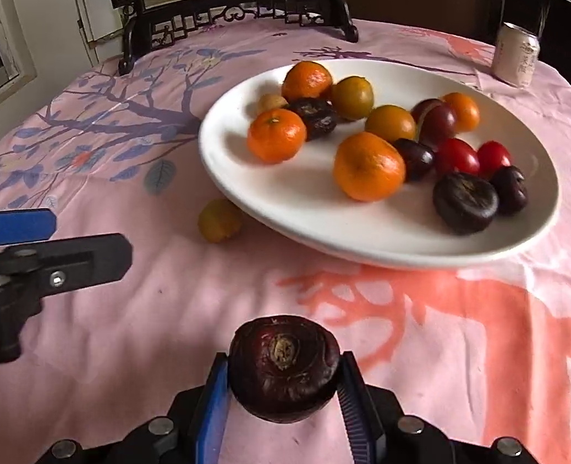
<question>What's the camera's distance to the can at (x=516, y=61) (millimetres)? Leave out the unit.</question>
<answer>348</answer>
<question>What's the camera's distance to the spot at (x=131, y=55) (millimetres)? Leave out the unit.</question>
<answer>481</answer>
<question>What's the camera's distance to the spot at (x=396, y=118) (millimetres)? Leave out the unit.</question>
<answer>212</answer>
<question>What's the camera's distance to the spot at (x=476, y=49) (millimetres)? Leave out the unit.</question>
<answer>494</answer>
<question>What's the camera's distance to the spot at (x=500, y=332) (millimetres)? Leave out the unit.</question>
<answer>140</answer>
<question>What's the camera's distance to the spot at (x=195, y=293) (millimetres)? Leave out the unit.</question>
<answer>171</answer>
